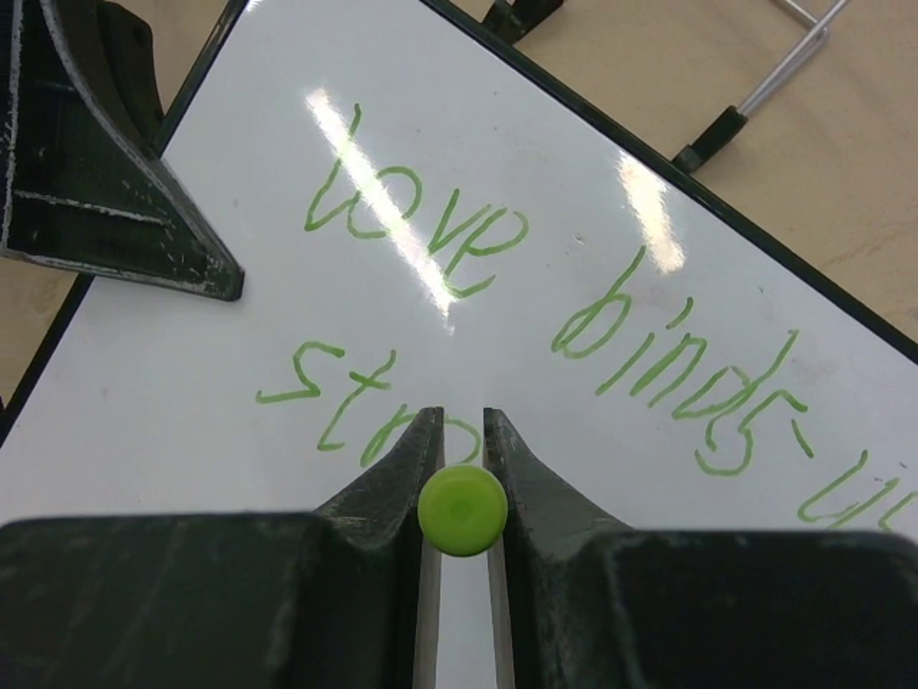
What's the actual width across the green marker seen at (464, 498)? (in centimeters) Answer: approximately 1.3 cm
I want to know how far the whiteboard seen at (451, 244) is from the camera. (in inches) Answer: approximately 8.4 in
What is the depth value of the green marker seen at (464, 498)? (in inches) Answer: approximately 3.2 in
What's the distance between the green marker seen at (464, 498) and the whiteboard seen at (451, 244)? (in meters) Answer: approximately 0.144 m
